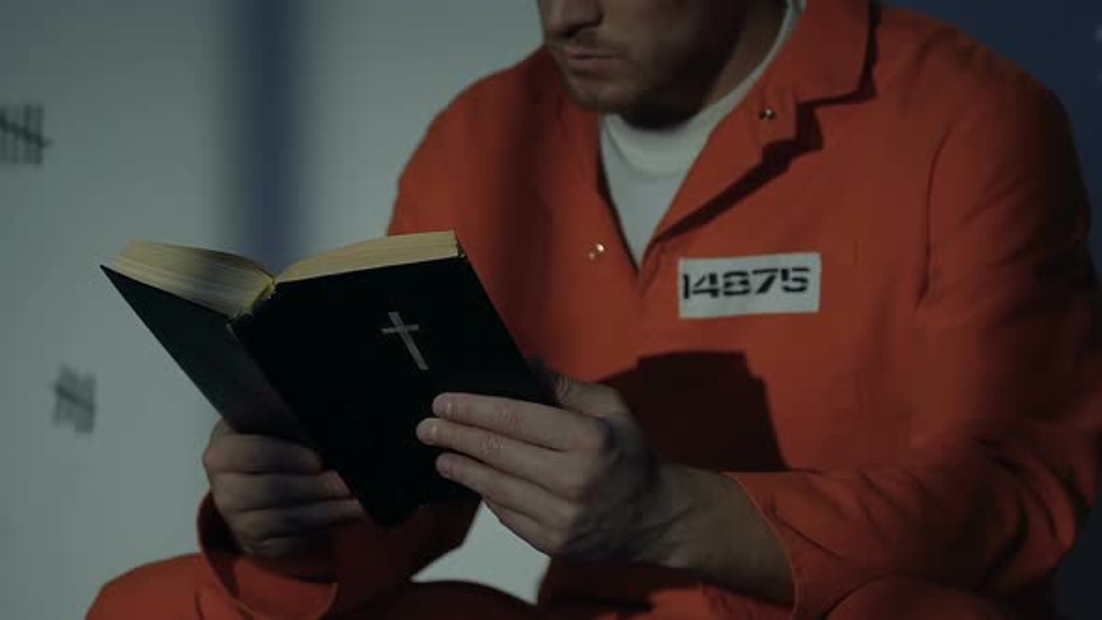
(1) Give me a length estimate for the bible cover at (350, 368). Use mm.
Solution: Around 268 millimetres.
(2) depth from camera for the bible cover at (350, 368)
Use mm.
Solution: Around 1392 millimetres.
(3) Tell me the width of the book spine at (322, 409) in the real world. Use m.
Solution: Around 0.029 metres.
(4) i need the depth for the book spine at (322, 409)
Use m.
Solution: Around 1.432 metres.
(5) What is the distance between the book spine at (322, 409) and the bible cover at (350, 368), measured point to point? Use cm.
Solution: Around 5.2 centimetres.
